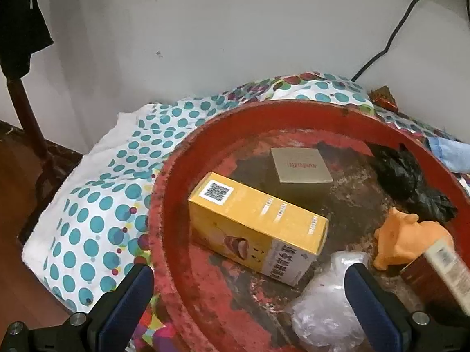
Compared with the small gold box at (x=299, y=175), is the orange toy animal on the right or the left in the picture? Right
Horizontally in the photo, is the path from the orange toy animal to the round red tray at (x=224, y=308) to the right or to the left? Left
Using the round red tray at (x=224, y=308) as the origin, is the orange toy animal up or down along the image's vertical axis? Up
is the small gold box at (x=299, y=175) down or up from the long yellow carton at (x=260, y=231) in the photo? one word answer Up
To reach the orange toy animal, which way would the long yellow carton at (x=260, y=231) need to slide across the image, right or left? Right
